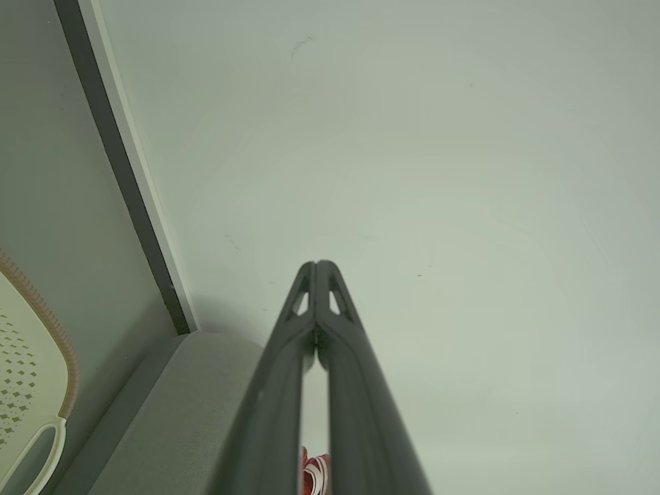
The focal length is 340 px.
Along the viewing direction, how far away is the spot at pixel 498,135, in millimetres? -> 481 mm.
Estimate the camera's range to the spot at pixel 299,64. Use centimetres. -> It's about 49.1 cm away.
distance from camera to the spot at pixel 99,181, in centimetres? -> About 58.4 cm.
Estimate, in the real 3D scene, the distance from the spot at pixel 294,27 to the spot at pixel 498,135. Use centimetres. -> They're about 32.2 cm apart.
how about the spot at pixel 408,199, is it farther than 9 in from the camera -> yep
